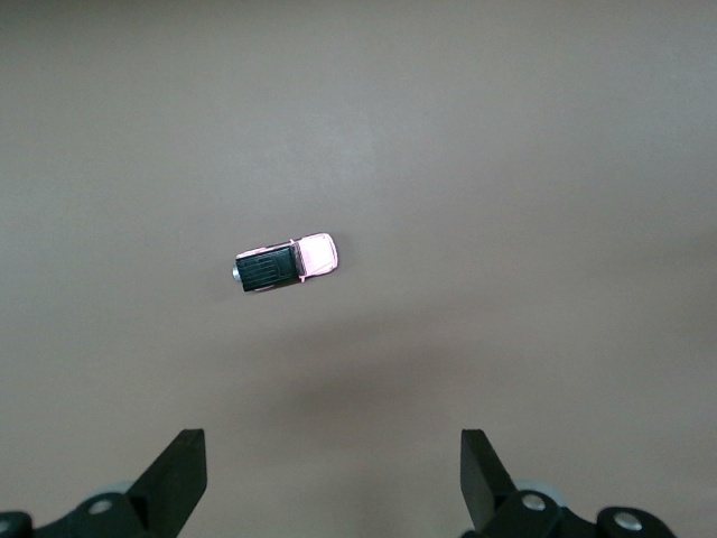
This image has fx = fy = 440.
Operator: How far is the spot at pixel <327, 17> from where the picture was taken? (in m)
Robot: Roughly 0.551 m.
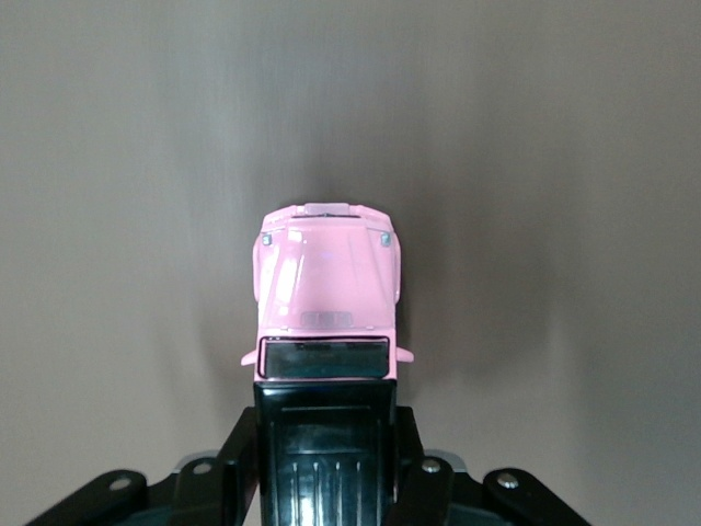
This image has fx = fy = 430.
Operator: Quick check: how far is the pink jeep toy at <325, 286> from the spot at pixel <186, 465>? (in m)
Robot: Roughly 0.064 m.
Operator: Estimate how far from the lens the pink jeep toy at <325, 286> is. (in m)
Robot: Roughly 0.136 m.
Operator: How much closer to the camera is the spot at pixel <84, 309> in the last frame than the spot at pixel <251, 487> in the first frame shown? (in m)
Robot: 0.450 m.
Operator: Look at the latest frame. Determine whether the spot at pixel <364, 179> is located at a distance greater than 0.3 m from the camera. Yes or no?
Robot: No.
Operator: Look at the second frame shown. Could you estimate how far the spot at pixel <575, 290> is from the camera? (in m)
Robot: Roughly 0.168 m.
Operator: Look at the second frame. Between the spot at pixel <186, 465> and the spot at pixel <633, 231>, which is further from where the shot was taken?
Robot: The spot at pixel <633, 231>.
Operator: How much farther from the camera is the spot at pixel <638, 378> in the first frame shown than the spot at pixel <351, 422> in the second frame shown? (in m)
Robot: 0.491 m.
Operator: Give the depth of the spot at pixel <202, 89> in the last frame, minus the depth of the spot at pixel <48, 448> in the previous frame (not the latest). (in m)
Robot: -0.445 m.
